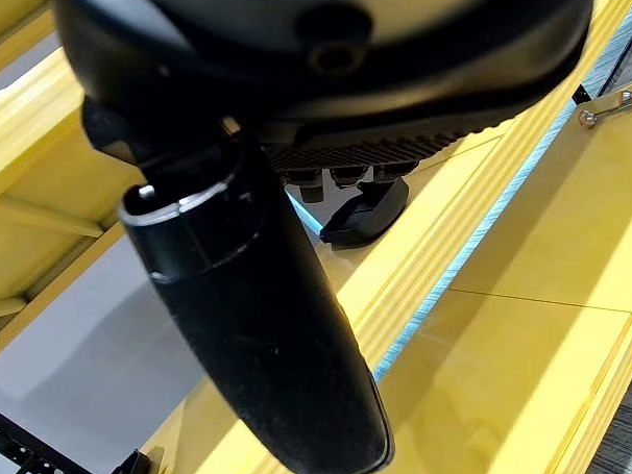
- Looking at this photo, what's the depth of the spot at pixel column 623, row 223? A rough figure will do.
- Roughly 61 cm from the viewpoint.
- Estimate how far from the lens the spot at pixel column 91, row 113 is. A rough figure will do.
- It's roughly 5 cm from the lens.
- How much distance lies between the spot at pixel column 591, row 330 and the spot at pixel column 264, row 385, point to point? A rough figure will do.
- My estimate is 64 cm.
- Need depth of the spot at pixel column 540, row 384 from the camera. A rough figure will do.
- Depth: 51 cm.
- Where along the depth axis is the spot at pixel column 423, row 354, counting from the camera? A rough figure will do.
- That's 73 cm.
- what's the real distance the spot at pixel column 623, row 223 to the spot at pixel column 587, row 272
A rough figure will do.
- About 13 cm.
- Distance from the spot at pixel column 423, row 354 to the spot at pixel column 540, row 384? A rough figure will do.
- Best guess: 25 cm.
